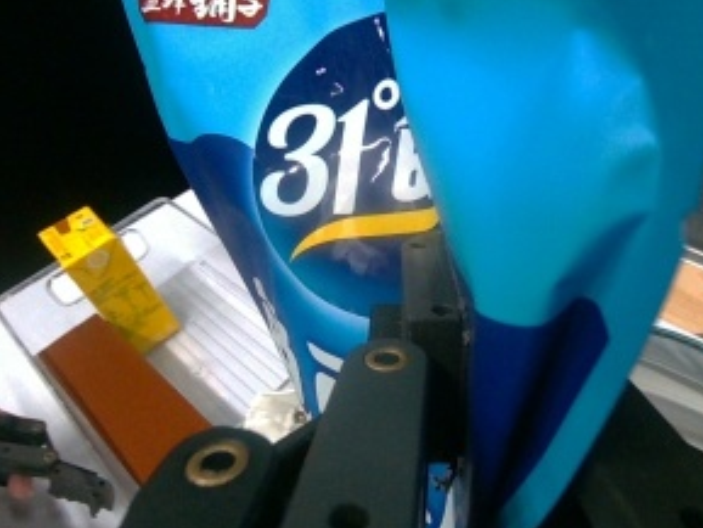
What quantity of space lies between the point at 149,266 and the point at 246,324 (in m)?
0.154

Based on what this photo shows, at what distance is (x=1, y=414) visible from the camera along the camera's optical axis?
0.344 m

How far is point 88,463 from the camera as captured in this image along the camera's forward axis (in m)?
0.396

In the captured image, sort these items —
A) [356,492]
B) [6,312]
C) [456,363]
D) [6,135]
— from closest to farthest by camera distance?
[356,492], [456,363], [6,312], [6,135]

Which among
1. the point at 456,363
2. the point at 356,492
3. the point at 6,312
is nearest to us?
the point at 356,492

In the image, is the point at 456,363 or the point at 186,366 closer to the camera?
the point at 456,363

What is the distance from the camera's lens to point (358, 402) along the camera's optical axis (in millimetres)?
66

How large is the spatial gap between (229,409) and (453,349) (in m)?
0.347

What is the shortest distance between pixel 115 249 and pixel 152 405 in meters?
0.124

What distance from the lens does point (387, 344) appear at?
7.7 cm

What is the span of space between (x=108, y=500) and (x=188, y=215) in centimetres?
33.4

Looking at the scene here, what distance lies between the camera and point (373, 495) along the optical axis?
0.172 feet

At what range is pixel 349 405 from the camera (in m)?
0.066

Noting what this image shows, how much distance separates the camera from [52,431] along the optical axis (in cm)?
42.4

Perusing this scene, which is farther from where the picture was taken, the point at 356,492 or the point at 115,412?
the point at 115,412

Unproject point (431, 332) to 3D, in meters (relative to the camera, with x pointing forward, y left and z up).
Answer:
(0.083, -0.013, -0.011)

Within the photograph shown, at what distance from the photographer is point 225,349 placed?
0.446 m

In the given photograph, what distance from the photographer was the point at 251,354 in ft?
1.433

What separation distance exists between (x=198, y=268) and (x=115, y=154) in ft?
1.818

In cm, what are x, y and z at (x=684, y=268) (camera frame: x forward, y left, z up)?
(41.6, -27.7, -0.4)

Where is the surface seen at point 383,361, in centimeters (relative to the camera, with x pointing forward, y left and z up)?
(7.6, -0.5, -1.4)

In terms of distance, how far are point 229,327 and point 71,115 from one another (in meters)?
0.661

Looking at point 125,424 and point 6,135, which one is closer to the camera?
point 125,424
